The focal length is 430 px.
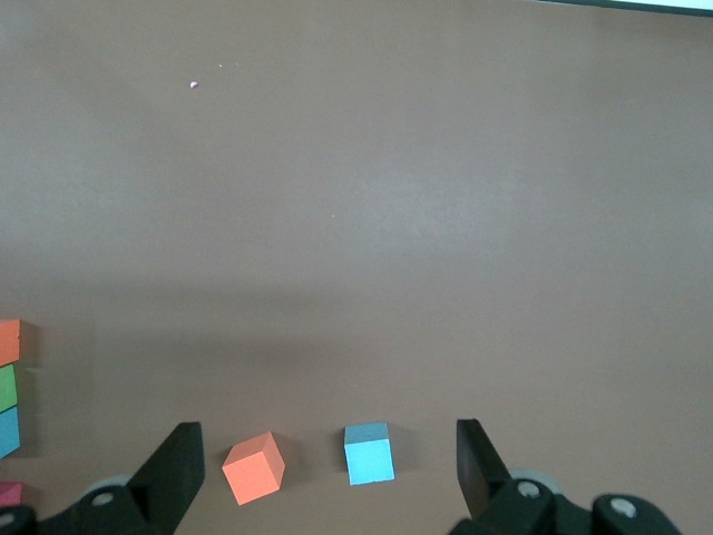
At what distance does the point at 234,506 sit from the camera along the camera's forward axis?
25.15 inches

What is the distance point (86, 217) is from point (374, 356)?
45.7 centimetres

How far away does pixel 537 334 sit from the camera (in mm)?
632

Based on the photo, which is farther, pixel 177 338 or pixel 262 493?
pixel 177 338

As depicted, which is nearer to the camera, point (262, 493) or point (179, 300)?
point (262, 493)

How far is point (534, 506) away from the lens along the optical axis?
98mm

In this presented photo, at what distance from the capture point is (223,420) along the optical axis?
0.630 meters

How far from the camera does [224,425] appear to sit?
2.068 ft

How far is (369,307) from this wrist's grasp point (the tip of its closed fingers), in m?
0.461

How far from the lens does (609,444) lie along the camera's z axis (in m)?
0.646

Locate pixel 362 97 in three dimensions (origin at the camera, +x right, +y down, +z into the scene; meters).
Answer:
(0.005, -0.241, 0.604)

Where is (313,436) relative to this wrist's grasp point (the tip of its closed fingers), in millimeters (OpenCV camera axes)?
(-56, 187, 471)

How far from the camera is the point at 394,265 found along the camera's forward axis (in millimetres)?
621

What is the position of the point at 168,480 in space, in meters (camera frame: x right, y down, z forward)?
(-0.054, 0.060, 0.121)

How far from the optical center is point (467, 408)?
2.091ft

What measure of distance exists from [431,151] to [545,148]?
164 mm

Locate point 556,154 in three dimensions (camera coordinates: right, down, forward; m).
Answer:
(0.283, -0.165, 0.615)

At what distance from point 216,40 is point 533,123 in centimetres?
46.0

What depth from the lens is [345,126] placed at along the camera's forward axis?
0.607m

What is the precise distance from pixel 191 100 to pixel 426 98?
0.330m

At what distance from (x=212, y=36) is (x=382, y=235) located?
36.5 cm

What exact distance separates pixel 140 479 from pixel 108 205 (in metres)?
0.594

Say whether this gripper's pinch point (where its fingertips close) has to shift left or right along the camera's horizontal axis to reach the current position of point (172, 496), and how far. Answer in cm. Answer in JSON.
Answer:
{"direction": "left", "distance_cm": 4.3}

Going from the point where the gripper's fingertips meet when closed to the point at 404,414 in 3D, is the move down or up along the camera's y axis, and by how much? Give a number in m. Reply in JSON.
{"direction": "down", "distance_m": 0.154}
